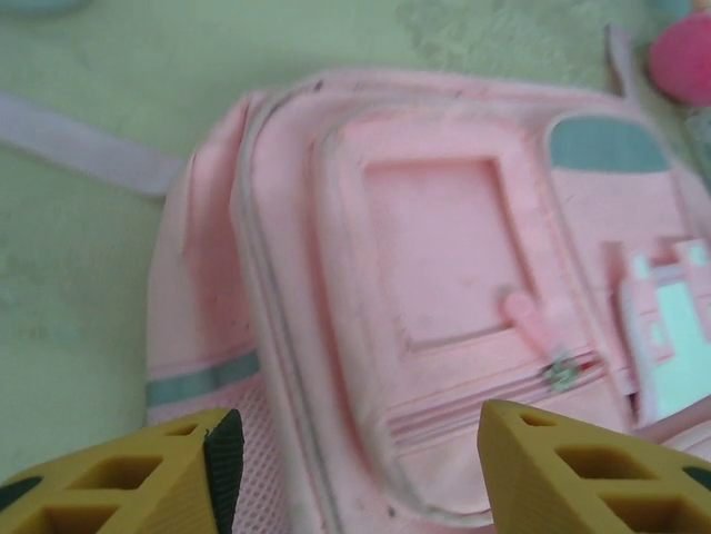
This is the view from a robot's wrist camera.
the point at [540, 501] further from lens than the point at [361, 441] no
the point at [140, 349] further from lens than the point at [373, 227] yes
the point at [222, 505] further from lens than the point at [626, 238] no
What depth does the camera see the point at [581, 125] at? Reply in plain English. It's roughly 0.236 m from the lens.
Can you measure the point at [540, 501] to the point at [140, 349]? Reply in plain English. I'd say 0.181 m.
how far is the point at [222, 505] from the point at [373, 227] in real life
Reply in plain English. I get 0.110 m.
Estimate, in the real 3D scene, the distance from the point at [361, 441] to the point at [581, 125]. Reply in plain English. They're about 0.205 m apart.
